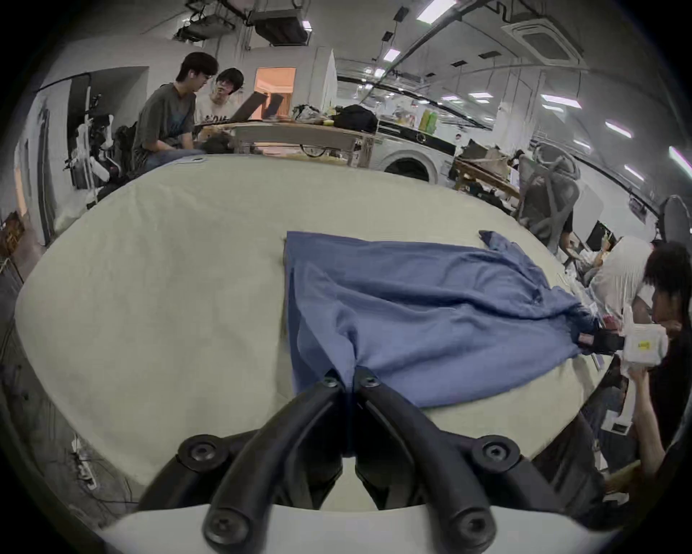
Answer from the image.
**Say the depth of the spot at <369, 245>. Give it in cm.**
31.7

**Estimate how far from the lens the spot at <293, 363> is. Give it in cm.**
16.3

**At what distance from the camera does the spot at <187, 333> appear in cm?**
15.9

